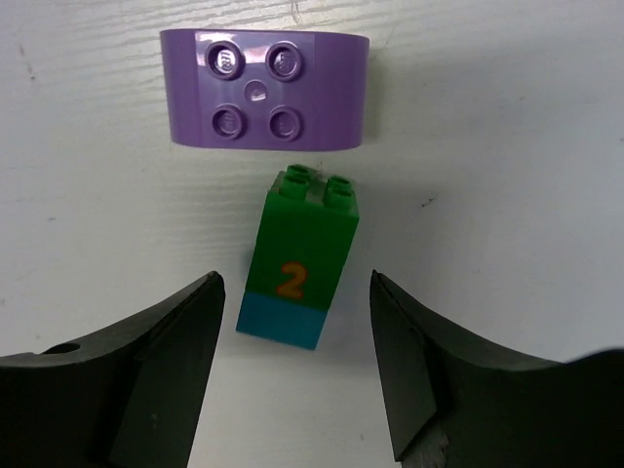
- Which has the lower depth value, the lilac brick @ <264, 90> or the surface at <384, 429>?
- the lilac brick @ <264, 90>
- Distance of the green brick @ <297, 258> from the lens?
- 5 inches
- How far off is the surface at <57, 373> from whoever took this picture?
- 2 inches
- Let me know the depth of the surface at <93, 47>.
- 6 inches
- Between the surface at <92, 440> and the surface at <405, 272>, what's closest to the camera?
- the surface at <92, 440>
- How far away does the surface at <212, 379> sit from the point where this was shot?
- 8 inches
